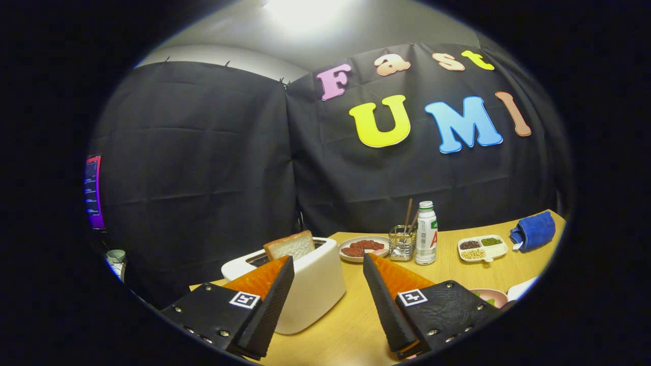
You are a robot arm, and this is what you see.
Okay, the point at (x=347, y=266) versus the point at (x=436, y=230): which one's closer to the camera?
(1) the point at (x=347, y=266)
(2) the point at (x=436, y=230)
2
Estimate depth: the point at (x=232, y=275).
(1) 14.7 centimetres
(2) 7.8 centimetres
1
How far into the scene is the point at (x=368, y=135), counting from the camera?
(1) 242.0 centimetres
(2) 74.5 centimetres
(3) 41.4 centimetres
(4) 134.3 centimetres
2
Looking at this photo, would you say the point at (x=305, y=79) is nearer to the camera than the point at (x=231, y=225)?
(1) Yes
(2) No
2
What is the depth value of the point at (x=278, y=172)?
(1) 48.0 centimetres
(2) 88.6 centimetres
2
